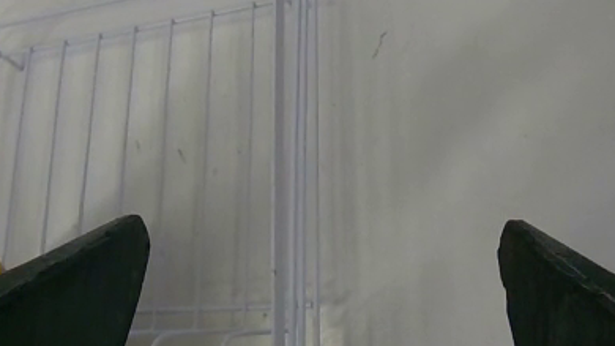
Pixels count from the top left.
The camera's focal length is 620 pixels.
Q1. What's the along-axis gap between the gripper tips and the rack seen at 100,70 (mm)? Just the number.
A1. 255

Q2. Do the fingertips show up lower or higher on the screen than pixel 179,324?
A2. higher

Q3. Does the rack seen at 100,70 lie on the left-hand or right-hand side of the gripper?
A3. left

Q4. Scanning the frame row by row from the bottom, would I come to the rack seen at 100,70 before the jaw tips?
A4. no

